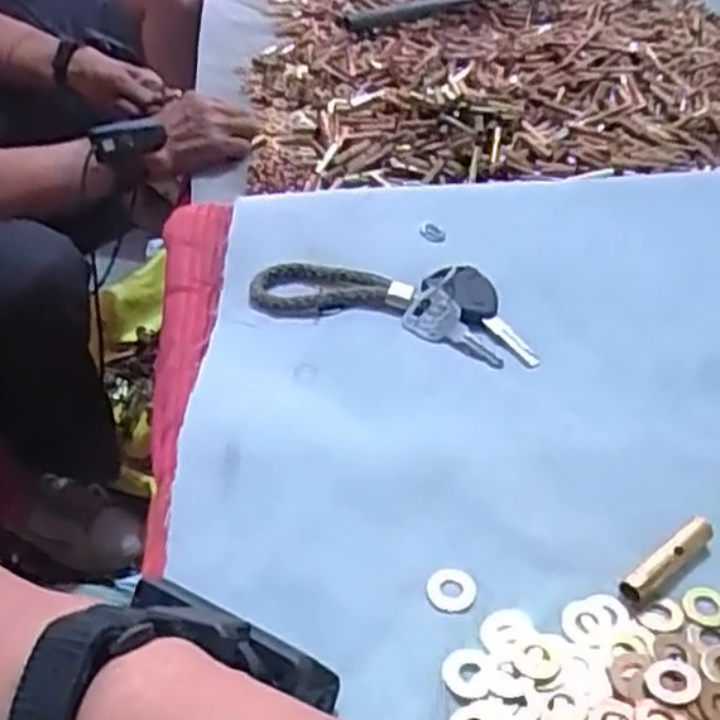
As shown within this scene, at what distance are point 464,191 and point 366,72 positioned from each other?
62.3 cm

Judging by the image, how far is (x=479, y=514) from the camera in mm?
321

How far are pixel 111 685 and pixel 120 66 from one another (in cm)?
96.0

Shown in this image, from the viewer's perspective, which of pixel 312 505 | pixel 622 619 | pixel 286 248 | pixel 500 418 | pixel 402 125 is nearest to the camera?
pixel 622 619

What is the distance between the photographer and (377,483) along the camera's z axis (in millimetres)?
322

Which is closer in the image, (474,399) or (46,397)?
(474,399)

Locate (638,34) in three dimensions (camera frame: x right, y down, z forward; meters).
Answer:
(0.358, -0.415, 1.105)

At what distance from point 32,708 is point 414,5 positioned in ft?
3.77

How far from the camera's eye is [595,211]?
47.5cm

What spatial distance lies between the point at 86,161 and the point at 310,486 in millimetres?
638

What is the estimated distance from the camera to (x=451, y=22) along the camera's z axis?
1213 millimetres

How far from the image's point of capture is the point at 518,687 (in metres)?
0.27

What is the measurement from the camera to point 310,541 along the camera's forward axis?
0.992 ft

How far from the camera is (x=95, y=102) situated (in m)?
1.07

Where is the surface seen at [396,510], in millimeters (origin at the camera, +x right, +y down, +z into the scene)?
(14, 57, 316)

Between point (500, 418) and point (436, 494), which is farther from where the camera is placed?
point (500, 418)

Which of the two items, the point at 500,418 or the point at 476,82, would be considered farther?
the point at 476,82

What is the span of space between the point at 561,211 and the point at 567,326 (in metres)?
0.11

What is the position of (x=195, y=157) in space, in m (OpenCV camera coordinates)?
(-0.174, -0.214, 0.934)

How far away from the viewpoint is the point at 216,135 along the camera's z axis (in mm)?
928

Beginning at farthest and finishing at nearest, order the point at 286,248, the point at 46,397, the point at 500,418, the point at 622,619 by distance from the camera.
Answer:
the point at 46,397, the point at 286,248, the point at 500,418, the point at 622,619

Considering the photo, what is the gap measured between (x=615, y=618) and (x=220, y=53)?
1.05 meters

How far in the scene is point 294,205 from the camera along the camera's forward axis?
1.566 ft
